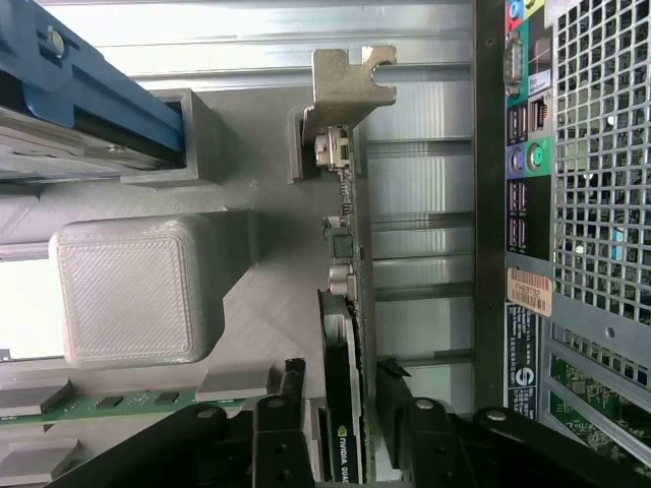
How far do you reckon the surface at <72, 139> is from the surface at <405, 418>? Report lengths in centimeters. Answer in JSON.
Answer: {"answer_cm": 11.2}
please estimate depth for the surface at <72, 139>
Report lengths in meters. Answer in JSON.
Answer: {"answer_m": 0.102}
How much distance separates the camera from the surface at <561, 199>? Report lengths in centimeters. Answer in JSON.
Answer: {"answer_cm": 16.1}
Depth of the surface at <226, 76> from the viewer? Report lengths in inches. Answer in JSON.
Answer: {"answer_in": 8.2}
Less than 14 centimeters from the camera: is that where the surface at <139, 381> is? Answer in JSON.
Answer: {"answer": false}
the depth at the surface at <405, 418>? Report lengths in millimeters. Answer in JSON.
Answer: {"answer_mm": 103}
